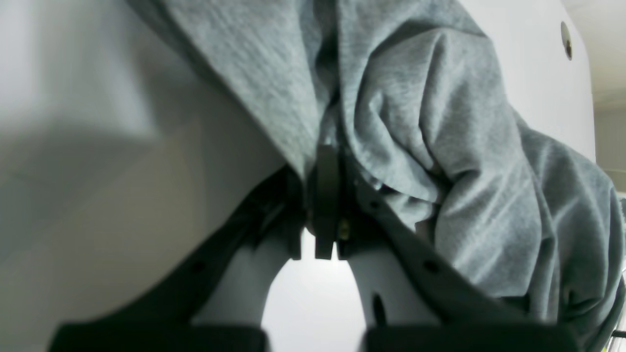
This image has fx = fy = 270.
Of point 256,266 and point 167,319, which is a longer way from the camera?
I think point 256,266.
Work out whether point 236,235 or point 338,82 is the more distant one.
point 338,82
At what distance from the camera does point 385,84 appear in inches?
I'd estimate 5.7 in.
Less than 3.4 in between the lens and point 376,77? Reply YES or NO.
NO
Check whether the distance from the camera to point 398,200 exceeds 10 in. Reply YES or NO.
NO
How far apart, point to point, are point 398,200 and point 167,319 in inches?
Around 5.0 in, point to point.
